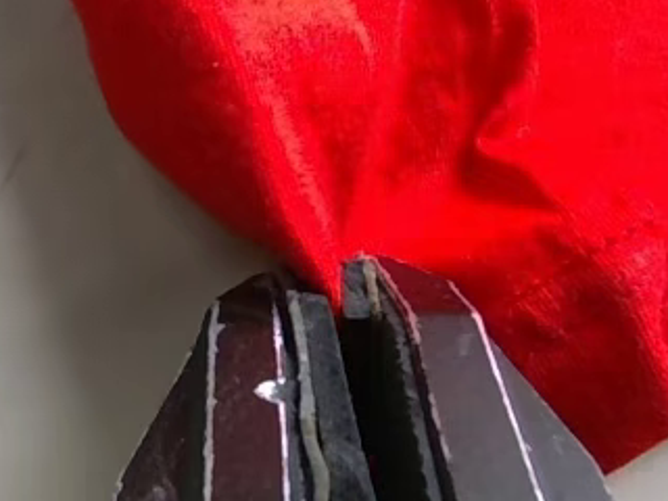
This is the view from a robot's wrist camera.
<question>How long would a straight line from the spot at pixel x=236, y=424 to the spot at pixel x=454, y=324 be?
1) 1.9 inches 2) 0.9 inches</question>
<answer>2</answer>
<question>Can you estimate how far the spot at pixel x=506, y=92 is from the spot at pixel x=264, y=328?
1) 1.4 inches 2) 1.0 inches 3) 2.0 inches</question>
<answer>3</answer>
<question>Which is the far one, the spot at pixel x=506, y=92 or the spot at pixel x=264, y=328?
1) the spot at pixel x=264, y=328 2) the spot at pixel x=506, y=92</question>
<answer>2</answer>
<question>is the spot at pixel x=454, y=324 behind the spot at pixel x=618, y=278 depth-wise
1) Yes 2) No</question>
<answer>2</answer>
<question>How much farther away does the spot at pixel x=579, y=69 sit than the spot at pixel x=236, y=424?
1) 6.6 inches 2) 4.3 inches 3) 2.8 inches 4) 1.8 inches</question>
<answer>4</answer>
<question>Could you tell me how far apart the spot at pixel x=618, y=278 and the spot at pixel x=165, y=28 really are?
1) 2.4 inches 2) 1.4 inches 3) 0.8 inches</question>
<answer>1</answer>
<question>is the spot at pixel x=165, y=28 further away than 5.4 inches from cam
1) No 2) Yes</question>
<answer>1</answer>
